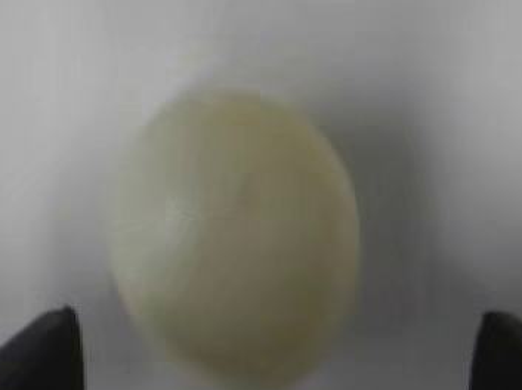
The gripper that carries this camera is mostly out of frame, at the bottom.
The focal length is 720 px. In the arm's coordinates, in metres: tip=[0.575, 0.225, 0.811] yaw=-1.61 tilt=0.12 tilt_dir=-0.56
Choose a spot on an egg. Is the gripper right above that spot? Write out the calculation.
Egg: pixel (234, 260)
Where the gripper would land: (277, 372)
Offset right in the image ≈ -0.008 m
Offset up in the image ≈ 0.021 m
Image right, in the arm's axes = (cos(yaw), sin(yaw)) = (cos(-1.61), sin(-1.61)) = (-0.039, -0.999)
Image up, in the arm's axes = (-sin(yaw), cos(yaw)) = (0.999, -0.039)
Move = offset right × image right + offset up × image up = -0.008 × (-0.039, -0.999) + 0.021 × (0.999, -0.039) = (0.021, 0.007) m
New position = tip + move = (0.575, 0.225) + (0.021, 0.007) = (0.596, 0.232) m
Length of the move = √(0.021² + 0.007²) = 0.022 m
Lined up (within 0.02 m)? 0.022 ≥ 0.02, so no
